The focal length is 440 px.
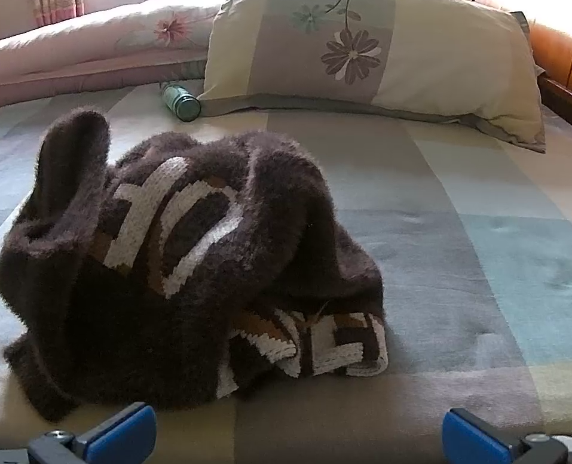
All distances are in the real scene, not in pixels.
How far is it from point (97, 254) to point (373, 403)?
0.21 metres

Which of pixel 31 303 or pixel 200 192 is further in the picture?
pixel 200 192

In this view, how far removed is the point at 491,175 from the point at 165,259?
1.704 feet

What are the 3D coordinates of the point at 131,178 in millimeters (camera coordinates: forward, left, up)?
(292, 104, 39)

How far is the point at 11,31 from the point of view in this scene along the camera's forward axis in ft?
7.41

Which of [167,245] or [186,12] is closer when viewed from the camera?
[167,245]

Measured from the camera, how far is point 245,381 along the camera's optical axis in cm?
26.9

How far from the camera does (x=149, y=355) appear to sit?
10.37 inches

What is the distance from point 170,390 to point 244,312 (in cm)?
6.9

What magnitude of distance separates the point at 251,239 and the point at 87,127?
0.504 feet

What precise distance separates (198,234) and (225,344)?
0.07 metres

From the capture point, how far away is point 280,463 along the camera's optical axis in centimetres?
26.3

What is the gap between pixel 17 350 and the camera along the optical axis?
30.2 centimetres

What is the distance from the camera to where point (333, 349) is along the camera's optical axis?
30.4cm

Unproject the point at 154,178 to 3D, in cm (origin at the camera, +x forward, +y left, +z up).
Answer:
(29.1, 8.7, 3.7)

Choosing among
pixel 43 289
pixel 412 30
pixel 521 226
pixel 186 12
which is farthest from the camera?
pixel 186 12

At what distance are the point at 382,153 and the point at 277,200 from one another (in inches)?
16.84

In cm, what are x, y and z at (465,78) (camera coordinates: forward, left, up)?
(76.3, -33.0, 29.9)

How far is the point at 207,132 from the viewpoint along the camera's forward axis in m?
0.73

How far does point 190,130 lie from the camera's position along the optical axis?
2.443 feet

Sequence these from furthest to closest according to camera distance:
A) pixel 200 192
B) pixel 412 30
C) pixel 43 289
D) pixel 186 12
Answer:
pixel 186 12 > pixel 412 30 > pixel 200 192 > pixel 43 289

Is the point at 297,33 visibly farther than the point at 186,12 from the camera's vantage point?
No

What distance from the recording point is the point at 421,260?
17.14 inches
